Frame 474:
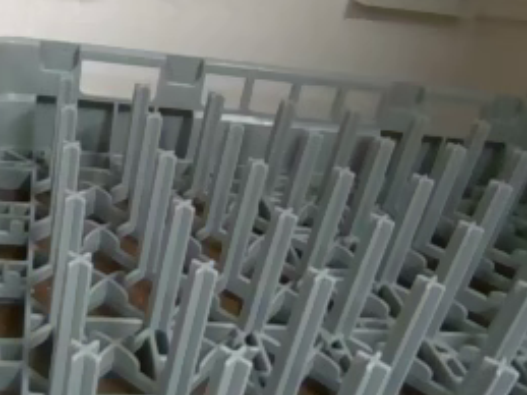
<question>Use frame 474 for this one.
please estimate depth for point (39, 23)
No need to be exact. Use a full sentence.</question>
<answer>Measured from the camera, point (39, 23) is 545 mm away.</answer>
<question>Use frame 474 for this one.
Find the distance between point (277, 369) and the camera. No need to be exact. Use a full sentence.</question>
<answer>The z-distance from the camera to point (277, 369) is 321 mm.</answer>
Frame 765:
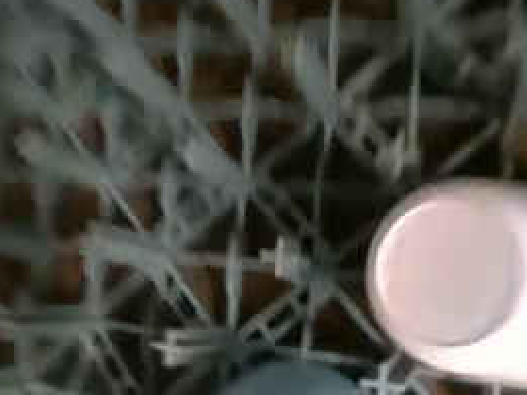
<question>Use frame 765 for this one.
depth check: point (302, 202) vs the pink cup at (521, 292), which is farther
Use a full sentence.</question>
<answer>Between point (302, 202) and the pink cup at (521, 292), the object deeper in the scene is point (302, 202).</answer>
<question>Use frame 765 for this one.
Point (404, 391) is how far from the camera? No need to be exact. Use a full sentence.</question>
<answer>Looking through the camera, point (404, 391) is about 295 mm away.</answer>
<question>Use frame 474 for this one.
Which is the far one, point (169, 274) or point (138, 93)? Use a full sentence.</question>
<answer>Looking at point (169, 274) and point (138, 93), the one further back is point (138, 93).</answer>
